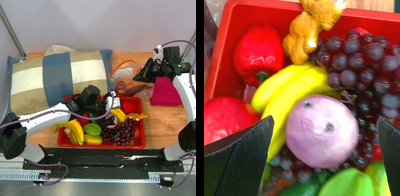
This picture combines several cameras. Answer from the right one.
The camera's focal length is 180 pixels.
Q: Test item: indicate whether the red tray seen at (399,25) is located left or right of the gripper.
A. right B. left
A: A
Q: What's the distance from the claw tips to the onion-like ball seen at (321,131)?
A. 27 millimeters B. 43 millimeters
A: A
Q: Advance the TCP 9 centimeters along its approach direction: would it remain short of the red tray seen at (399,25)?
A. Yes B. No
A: A
